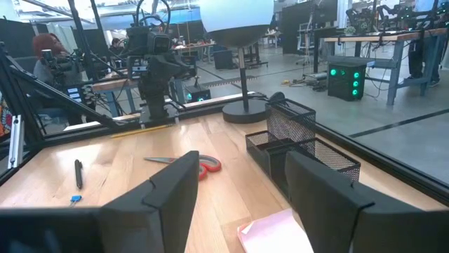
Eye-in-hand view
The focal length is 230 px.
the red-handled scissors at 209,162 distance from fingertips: 373 mm
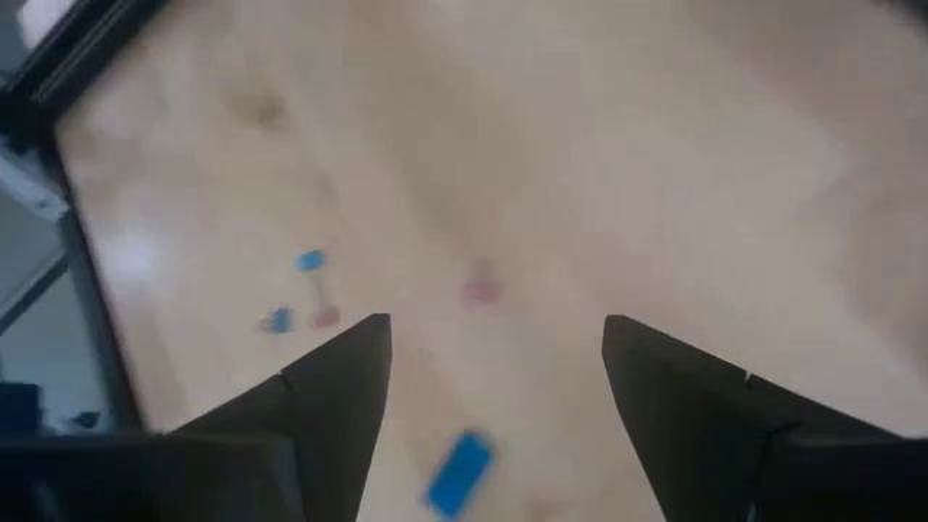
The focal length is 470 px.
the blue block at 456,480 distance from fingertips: 181 mm
